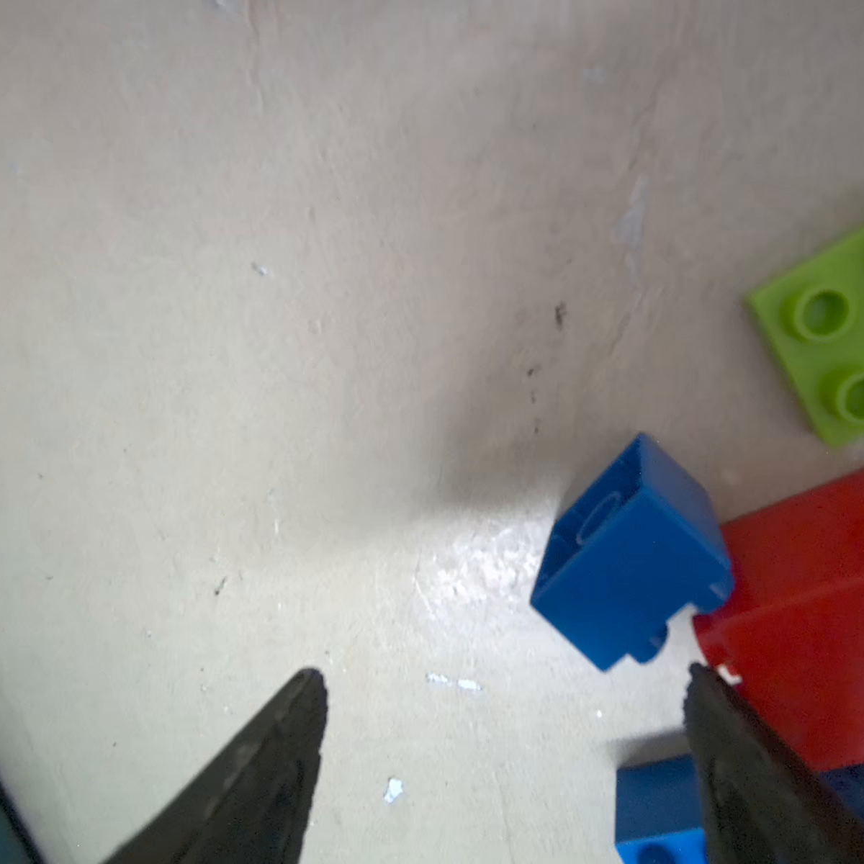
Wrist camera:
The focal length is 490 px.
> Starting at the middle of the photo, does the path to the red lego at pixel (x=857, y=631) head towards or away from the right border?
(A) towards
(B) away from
(A)
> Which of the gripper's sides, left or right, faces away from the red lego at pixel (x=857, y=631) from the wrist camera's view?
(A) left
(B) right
(A)
